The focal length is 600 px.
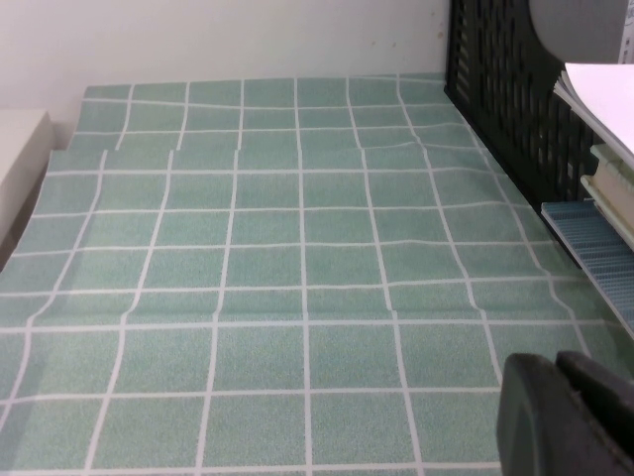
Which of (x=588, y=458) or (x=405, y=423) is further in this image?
(x=405, y=423)

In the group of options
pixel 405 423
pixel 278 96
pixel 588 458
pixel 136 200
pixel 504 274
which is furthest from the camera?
pixel 278 96

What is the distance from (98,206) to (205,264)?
9.9 centimetres

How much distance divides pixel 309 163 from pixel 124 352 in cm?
20.6

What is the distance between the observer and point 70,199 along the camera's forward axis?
0.418 metres

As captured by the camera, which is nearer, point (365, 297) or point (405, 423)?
point (405, 423)

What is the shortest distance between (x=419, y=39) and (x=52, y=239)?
362mm

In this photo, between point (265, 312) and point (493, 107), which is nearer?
point (265, 312)

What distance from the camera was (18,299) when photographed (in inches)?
13.60

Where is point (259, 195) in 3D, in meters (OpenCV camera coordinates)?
(-0.043, -0.034, 0.424)

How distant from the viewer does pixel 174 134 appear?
49.5 centimetres

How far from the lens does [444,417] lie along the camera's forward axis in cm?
28.5

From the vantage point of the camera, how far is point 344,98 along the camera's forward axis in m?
0.544

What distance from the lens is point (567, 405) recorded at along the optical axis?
0.303ft

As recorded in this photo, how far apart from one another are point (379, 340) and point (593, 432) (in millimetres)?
237

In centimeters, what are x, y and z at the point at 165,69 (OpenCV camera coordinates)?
(-13.9, -15.8, 54.7)

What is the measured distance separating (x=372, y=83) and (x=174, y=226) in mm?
260

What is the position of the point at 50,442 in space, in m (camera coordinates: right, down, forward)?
(-0.122, 0.090, 0.276)

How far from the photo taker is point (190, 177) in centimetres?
43.9

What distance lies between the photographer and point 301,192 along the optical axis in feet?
1.402

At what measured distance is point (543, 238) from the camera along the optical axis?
387 mm

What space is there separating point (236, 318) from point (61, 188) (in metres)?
0.184

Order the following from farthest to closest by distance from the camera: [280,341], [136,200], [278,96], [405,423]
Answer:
[278,96]
[136,200]
[280,341]
[405,423]
